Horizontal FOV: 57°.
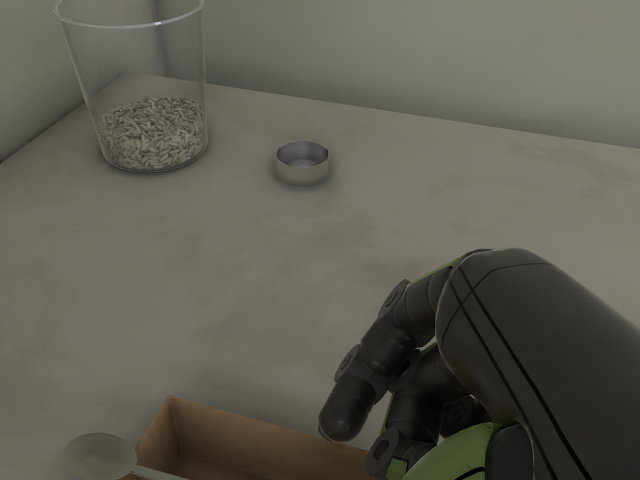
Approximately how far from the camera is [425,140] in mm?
475

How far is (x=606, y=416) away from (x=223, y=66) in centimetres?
59.3

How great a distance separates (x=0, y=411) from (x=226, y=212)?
17.8cm

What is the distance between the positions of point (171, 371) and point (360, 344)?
13.8 centimetres

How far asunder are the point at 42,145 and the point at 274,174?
0.186 metres

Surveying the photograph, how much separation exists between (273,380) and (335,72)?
0.380 meters

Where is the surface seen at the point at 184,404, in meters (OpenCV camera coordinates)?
(-0.053, 0.065, 0.233)

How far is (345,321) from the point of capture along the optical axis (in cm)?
32.0

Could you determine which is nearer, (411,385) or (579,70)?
(411,385)

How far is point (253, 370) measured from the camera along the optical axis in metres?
0.294

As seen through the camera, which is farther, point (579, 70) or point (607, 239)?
point (579, 70)

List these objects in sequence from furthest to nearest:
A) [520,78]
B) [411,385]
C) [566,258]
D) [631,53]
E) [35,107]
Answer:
[520,78]
[631,53]
[35,107]
[566,258]
[411,385]

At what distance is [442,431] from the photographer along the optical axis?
179 millimetres

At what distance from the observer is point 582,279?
350 millimetres

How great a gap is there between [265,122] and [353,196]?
12.7 cm

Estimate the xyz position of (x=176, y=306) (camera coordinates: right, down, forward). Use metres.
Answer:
(-0.079, 0.037, 0.327)

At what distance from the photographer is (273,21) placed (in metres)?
0.572

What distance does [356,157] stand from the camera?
1.487ft

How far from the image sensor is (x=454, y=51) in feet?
1.767

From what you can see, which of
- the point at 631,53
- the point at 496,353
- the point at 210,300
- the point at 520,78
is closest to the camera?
the point at 496,353

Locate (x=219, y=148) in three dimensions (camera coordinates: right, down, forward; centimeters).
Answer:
(-7.8, -7.1, 46.0)

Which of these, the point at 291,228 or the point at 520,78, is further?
the point at 520,78

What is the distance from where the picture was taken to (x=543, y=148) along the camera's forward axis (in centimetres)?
46.9
